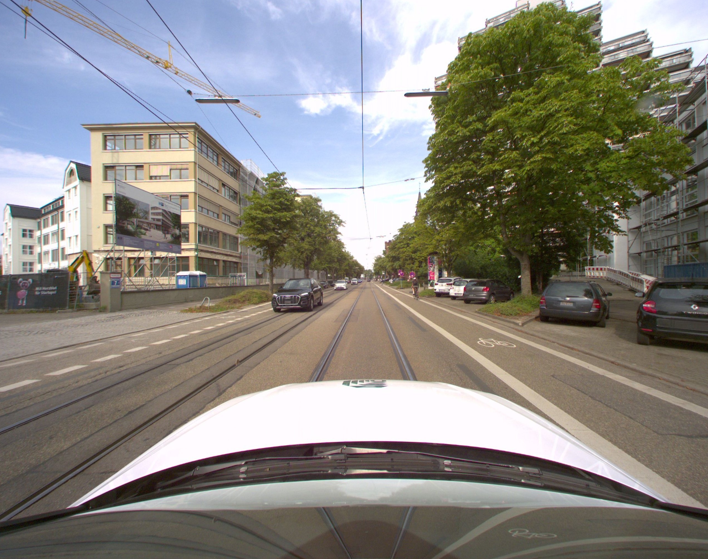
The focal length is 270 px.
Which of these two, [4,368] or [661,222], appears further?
[661,222]

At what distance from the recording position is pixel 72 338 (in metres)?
8.39

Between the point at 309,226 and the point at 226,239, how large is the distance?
51.9 ft

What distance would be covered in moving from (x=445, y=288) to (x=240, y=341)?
1738cm

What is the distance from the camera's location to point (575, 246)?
55.7ft

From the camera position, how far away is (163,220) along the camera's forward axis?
17.8 m

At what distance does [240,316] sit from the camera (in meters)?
12.1

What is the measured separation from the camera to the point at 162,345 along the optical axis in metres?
6.64

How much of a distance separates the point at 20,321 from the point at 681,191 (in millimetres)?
35241

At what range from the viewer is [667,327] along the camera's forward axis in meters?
5.50

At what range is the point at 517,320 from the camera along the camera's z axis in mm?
9158

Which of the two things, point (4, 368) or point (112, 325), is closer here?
point (4, 368)

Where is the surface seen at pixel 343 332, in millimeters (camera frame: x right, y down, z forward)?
(-285, 1504, 7718)

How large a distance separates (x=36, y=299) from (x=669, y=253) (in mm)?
38212

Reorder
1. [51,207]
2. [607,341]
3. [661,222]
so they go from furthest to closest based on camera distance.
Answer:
1. [51,207]
2. [661,222]
3. [607,341]

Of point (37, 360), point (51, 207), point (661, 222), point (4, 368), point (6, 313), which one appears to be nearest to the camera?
point (4, 368)

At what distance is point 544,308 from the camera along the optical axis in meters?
8.57

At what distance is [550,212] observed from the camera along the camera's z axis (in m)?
11.9

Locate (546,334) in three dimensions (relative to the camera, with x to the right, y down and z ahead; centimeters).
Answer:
(513, 145, 704)

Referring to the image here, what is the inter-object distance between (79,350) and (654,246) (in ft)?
99.5

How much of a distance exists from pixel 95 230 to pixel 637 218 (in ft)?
189

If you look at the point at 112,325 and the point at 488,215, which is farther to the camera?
the point at 488,215

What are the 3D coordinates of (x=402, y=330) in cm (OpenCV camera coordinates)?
(143, 147, 791)
